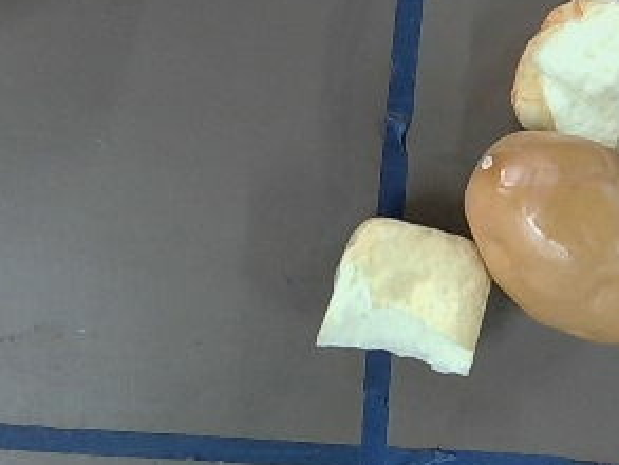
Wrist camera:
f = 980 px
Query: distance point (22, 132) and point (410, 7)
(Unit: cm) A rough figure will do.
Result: 15 centimetres
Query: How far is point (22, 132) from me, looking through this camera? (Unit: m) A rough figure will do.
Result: 0.37 metres
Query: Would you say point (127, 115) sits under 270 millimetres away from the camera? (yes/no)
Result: no
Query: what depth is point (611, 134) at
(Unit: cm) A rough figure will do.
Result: 33 centimetres
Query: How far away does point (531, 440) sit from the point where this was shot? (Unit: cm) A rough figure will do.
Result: 38 centimetres
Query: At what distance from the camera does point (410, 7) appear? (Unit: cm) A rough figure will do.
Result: 36 centimetres
